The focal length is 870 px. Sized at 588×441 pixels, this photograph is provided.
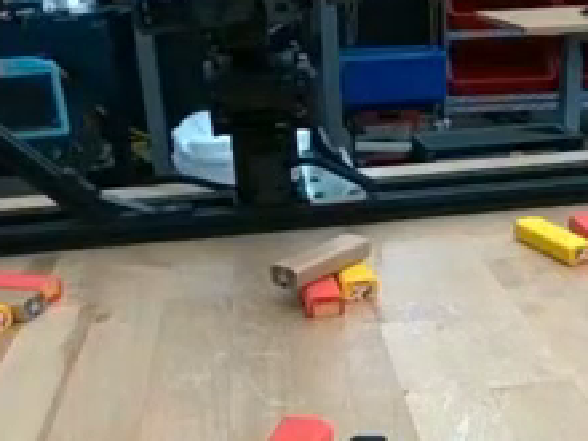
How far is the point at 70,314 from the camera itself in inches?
23.84

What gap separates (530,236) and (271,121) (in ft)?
0.77

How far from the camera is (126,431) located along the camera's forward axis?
448 mm

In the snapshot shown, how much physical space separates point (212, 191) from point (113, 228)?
113 millimetres

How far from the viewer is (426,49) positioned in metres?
4.01

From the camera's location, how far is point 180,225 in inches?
29.11

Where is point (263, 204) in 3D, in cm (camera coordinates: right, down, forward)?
(-2.4, -1.2, 75.1)

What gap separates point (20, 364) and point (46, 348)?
0.082 ft

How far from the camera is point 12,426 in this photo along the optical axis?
46.2cm

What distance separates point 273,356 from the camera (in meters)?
0.51

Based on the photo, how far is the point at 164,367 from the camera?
51.5 centimetres

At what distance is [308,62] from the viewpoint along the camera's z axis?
72.2 cm

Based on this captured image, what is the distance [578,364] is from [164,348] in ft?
0.82

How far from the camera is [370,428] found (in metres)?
0.43

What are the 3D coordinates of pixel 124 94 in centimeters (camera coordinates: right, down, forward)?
(-54.3, -40.1, 296.8)

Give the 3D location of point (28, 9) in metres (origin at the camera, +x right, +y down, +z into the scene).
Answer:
(-0.764, -0.605, 2.700)
